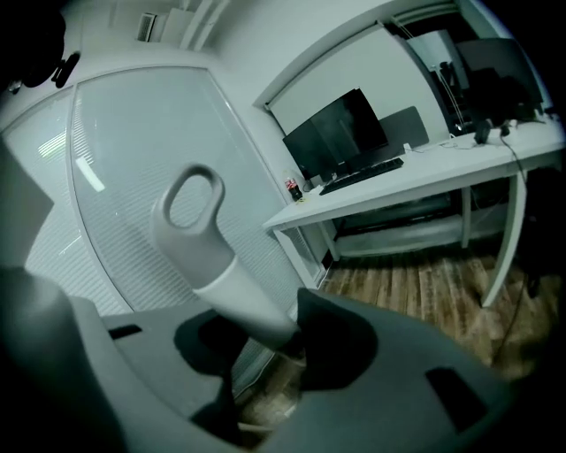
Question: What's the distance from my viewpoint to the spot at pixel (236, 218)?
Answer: Approx. 78.7 cm.

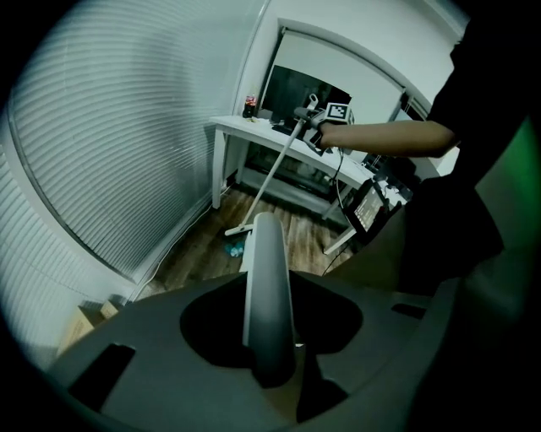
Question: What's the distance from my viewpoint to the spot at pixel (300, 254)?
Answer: Approx. 105.0 cm.

